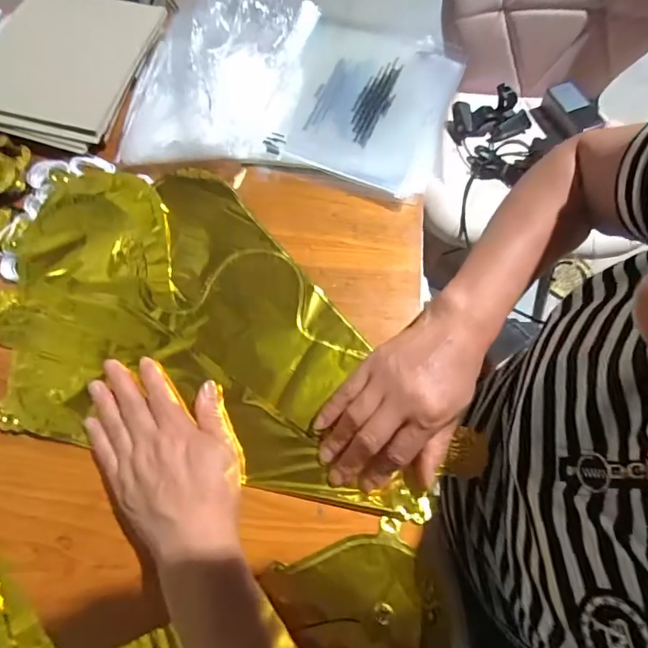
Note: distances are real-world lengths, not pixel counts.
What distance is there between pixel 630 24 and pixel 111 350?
1.020 metres

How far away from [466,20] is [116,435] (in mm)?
910

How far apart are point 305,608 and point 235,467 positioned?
0.112 metres

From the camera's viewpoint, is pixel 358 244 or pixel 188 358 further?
pixel 358 244

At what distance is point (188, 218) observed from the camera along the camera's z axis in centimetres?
41.8

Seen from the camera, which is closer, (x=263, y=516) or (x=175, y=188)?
(x=263, y=516)

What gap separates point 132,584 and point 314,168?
397 mm

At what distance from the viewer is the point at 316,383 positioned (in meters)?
0.375

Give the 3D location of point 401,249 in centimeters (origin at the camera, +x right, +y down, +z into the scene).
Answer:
(7.6, -7.4, 42.5)

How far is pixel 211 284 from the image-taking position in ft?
1.321

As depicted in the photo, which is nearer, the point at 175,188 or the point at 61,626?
the point at 61,626

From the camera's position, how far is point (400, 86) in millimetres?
470

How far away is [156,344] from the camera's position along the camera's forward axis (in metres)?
0.382

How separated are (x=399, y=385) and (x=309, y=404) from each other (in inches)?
3.42

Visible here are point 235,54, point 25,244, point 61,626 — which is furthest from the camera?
point 235,54

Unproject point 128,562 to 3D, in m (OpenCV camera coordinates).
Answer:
(-0.146, 0.177, 0.327)

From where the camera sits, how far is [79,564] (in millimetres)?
324

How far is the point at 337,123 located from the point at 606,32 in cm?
70.9

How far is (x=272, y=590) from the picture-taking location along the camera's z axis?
325 mm

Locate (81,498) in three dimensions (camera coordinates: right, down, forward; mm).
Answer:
(-189, 135, 339)

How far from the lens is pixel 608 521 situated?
0.242 meters

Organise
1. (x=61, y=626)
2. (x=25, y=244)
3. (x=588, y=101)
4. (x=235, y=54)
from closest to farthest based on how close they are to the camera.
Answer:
(x=61, y=626) < (x=25, y=244) < (x=235, y=54) < (x=588, y=101)

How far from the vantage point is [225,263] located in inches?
16.07
